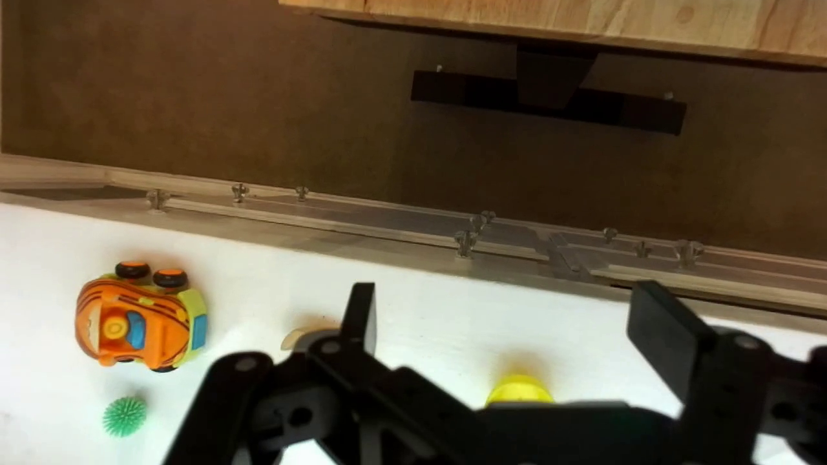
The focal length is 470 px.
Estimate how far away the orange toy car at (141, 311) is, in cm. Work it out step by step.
True span ~ 9.1 cm
Opposite edges: (136, 360), (147, 265)
Span in pixels = sqrt((147 - 136)**2 + (360 - 265)**2) = 96 px
Depth = focal length * true span / span in pixels = 470 * 9.1 / 96 = 44.6 cm
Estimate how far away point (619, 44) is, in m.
0.447
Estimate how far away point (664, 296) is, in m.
0.143
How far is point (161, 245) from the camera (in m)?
0.465
